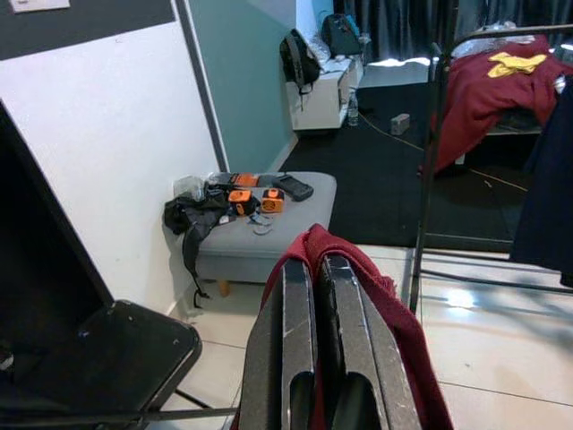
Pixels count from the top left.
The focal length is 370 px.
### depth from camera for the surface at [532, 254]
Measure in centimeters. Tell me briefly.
The surface at [532, 254] lies at roughly 103.1 cm from the camera.

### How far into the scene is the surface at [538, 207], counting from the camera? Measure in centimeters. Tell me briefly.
The surface at [538, 207] has a depth from the camera of 98.2 cm.

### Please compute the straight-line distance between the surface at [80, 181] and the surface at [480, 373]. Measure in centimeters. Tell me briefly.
Straight-line distance, the surface at [80, 181] to the surface at [480, 373]: 119.7 cm.

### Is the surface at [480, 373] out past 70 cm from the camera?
Yes

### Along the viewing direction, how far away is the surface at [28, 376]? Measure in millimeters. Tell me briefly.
The z-distance from the camera to the surface at [28, 376] is 803 mm.

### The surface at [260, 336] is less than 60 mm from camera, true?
No

